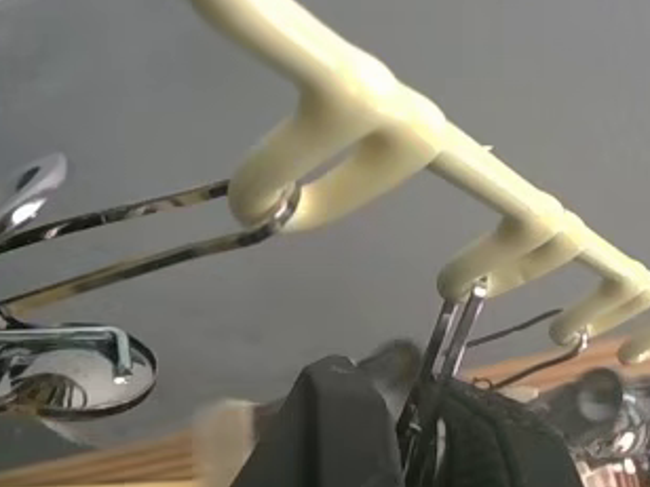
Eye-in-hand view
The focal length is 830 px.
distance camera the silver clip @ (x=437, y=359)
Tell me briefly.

Maybe 10.5 centimetres.

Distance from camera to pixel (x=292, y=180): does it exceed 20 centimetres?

No

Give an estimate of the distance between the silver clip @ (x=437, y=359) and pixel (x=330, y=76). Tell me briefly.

Close to 3.8 centimetres.

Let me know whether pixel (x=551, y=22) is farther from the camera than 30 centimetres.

Yes

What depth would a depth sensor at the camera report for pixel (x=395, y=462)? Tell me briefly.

7.2 centimetres.

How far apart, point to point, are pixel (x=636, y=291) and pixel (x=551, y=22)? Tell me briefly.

About 52.4 centimetres.

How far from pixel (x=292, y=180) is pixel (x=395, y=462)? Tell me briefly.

Just about 4.1 centimetres.

